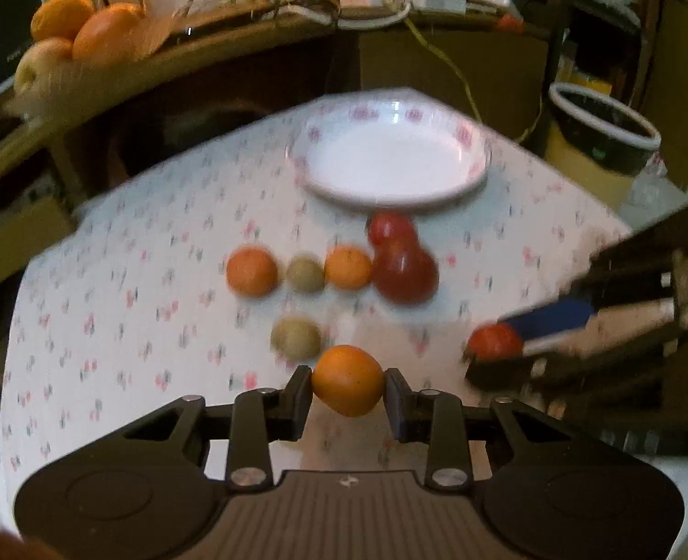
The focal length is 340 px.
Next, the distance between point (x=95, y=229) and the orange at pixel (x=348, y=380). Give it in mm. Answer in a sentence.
It's about 326 millimetres.
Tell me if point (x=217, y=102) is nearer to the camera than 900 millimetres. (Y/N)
Y
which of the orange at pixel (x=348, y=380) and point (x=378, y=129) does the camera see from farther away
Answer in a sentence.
Point (x=378, y=129) is farther.
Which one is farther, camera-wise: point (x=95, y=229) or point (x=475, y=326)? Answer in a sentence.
It would be point (x=95, y=229).
